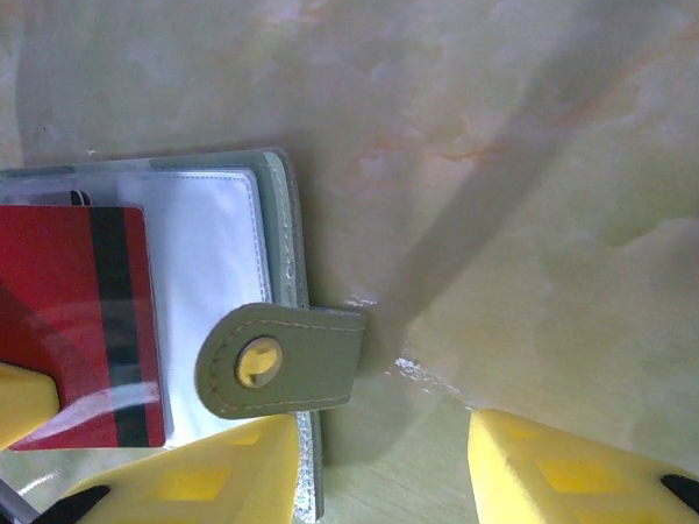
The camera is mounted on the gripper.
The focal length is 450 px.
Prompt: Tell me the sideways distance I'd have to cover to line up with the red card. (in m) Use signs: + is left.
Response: +0.099

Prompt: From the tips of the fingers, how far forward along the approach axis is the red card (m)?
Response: 0.058

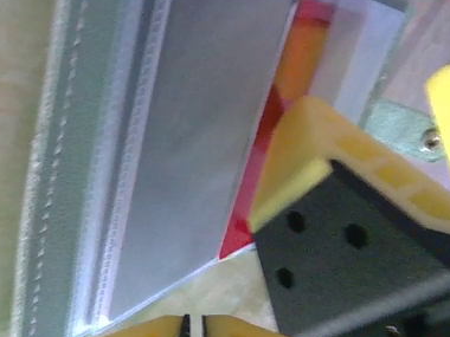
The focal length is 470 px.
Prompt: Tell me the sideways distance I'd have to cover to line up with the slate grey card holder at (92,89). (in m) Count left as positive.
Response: +0.021

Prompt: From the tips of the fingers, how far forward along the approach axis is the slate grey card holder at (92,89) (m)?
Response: 0.021

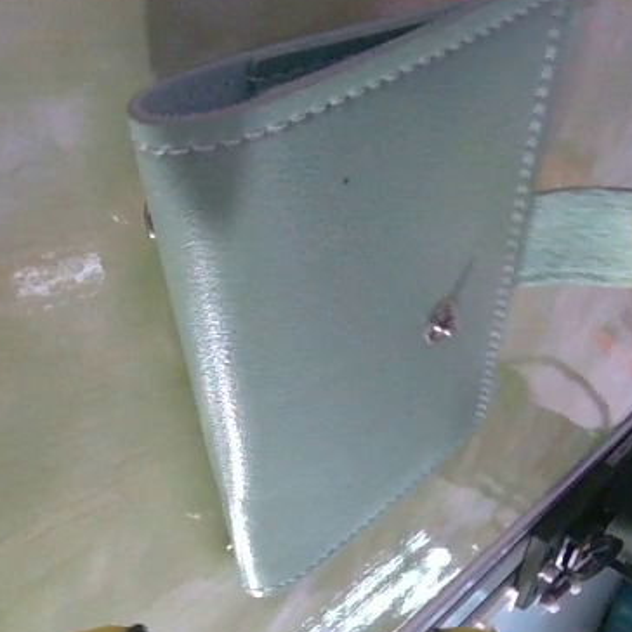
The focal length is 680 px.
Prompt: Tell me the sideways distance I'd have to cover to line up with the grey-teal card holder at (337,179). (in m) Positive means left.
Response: -0.006

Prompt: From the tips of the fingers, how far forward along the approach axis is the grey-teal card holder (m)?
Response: 0.025

